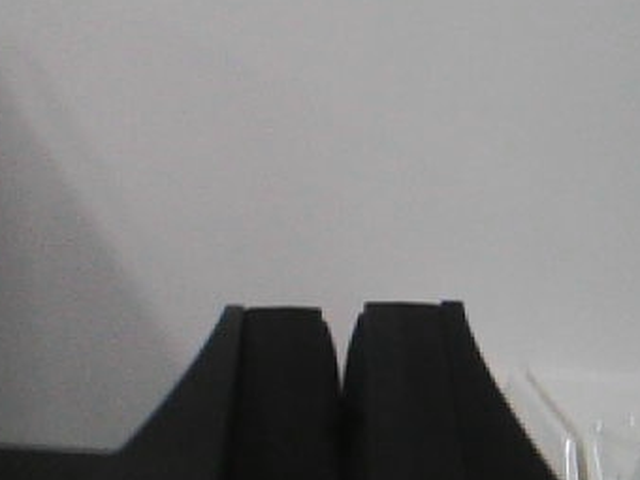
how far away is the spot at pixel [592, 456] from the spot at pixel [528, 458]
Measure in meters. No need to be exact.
0.72 meters
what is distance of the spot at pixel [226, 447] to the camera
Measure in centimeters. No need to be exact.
9 centimeters
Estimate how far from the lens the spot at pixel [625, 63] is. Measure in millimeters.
907 millimeters
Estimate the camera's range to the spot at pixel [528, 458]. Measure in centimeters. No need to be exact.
9 centimeters
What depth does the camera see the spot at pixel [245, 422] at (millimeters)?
95 millimeters
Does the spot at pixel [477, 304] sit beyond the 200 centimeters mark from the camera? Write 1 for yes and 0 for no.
0
